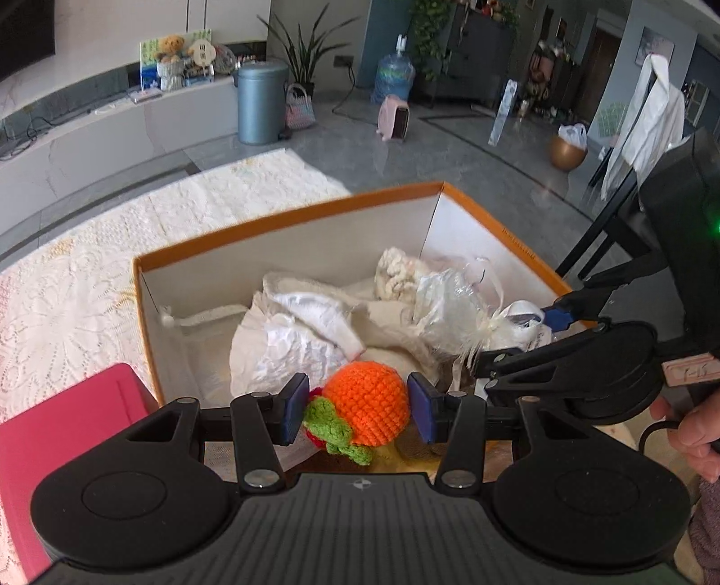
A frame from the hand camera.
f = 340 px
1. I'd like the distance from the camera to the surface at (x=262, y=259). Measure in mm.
Around 242 mm
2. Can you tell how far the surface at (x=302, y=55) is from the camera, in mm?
Around 1465 mm
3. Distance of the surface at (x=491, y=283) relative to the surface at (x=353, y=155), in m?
Around 1.35 m
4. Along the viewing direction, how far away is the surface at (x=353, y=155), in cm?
Around 147 cm
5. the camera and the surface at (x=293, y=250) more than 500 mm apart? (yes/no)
No
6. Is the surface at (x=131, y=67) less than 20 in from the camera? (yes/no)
No
